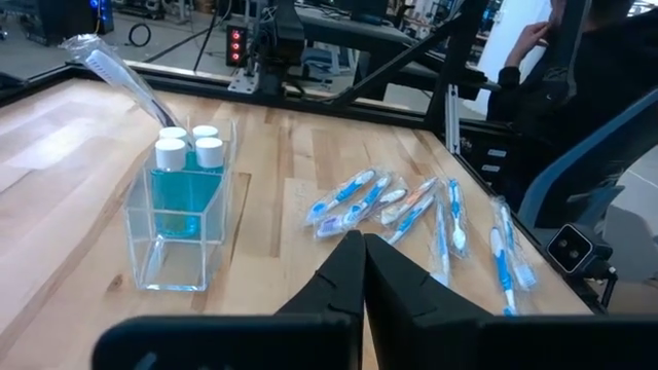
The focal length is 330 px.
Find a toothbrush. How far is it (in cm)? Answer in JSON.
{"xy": [424, 205], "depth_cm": 43.6}
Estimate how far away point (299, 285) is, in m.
0.277
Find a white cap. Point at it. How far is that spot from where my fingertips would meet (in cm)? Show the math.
Where the fingertips would meet: pixel (362, 247), depth ≈ 11.0 cm
White cap: pixel (170, 147), depth ≈ 24.0 cm
Ahead = object depth - fingertip depth = 24.0 - 11.0 = 13.0 cm
Right of the fingertips ≈ -12.7 cm
Down from the fingertips ≈ -4.9 cm
Straight-line distance = √(ahead² + right² + down²) = √(13.0² + (-12.7)² + (-4.9)²) = 18.8 cm
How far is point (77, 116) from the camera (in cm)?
46.7
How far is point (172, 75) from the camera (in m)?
0.668
